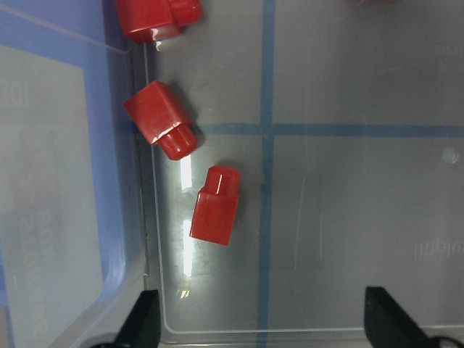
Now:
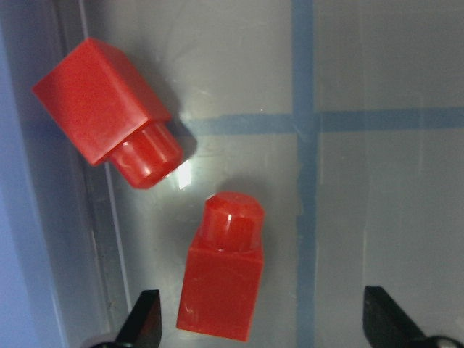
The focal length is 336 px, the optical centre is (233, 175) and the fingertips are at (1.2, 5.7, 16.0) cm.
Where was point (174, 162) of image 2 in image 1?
[192, 147]
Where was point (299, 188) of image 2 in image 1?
[263, 167]
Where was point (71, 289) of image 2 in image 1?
[128, 218]
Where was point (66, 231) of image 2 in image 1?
[128, 184]
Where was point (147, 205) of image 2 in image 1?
[174, 173]
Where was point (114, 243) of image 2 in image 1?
[152, 196]
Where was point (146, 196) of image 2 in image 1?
[174, 167]
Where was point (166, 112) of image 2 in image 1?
[190, 119]
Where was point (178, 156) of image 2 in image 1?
[195, 143]
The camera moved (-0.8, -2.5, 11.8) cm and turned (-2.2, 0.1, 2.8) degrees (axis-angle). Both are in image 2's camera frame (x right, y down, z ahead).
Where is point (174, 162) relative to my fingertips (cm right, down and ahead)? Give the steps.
Same point in image 1: (192, 147)
Lens distortion: small
Corrected for the turn = (192, 147) rotated by (2.2, -0.1, -2.8) degrees = (190, 136)
Shift in y = 136 − 162 = -26 px
Pixels from centre = 136 − 175 = -39 px
Depth = (focal length × move down − pixels from centre × move ahead) / shift = (336 × (-2.5) − (-39) × 11.8) / (-26) = (-840 − (-460.2)) / (-26) = -379.8 / (-26) = 14.6 cm
Right of the camera = (x − centre x) × depth / focal length = (174 − 233) × 14.6 / 336 = -2.6 cm
Down from the camera = (y − centre y) × depth / focal length = (162 − 175) × 14.6 / 336 = -0.6 cm
From the fingertips = (right, down, depth) − fingertips = (-2.6, -0.6, 14.6) − (1.2, 5.7, 16.0) = (-3.8, -6.3, -1.4) cm
Would the fingertips close on that exact spot? no
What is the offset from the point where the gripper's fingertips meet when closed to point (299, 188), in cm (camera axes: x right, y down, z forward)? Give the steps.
Same point in image 1: (263, 167)
Lens distortion: small
Corrected for the turn = (263, 167) rotated by (2.2, -0.1, -2.8) degrees = (262, 153)
Shift in x = 262 − 299 = -37 px
Pixels from centre = 262 − 233 = 29 px
Depth = (focal length × move right − pixels from centre × move ahead) / shift = (336 × (-0.8) − 29 × 11.8) / (-37) = (-268.8 − 342.2) / (-37) = -611 / (-37) = 16.5 cm
Right of the camera = (x − centre x) × depth / focal length = (299 − 233) × 16.5 / 336 = 3.2 cm
Down from the camera = (y − centre y) × depth / focal length = (188 − 175) × 16.5 / 336 = 0.6 cm
From the fingertips = (right, down, depth) − fingertips = (3.2, 0.6, 16.5) − (1.2, 5.7, 16.0) = (2.0, -5.1, 0.5) cm
Would the fingertips close on that exact spot? no
